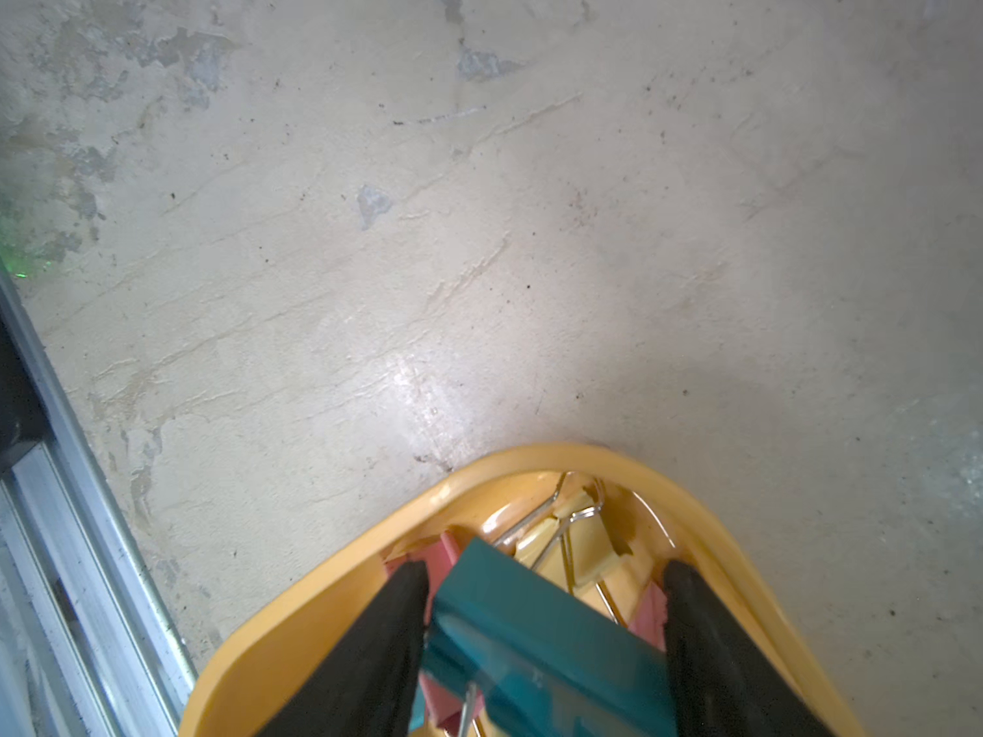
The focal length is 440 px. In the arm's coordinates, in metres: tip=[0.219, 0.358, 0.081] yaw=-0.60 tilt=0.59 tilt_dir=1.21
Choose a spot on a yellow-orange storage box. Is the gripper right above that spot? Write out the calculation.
Yellow-orange storage box: pixel (334, 585)
Spot straight below the gripper: (573, 521)
Gap right in the picture ≈ -0.057 m
Gap up in the picture ≈ -0.005 m
Picture right, in the arm's axes = (cos(yaw), sin(yaw)) = (cos(-0.60), sin(-0.60)) = (0.825, -0.565)
Picture up, in the arm's axes = (-sin(yaw), cos(yaw)) = (0.565, 0.825)
Move = gap right · picture right + gap up · picture up = -0.057 · (0.825, -0.565) + (-0.005) · (0.565, 0.825) = (-0.050, 0.028) m
New position = tip + move = (0.219, 0.358) + (-0.050, 0.028) = (0.169, 0.386) m
Length of the move = √((-0.050)² + 0.028²) = 0.057 m
Lined up (within 0.02 m)? 0.057 ≥ 0.02, so no
